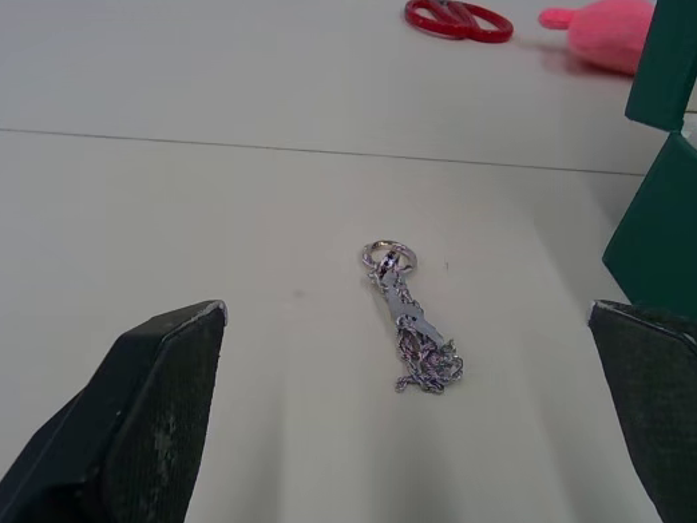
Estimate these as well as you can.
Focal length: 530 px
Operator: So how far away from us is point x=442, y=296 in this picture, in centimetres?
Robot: 18.8 centimetres
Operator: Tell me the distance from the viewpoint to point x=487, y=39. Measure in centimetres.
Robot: 40.3 centimetres
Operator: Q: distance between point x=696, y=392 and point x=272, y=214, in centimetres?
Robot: 16.7 centimetres
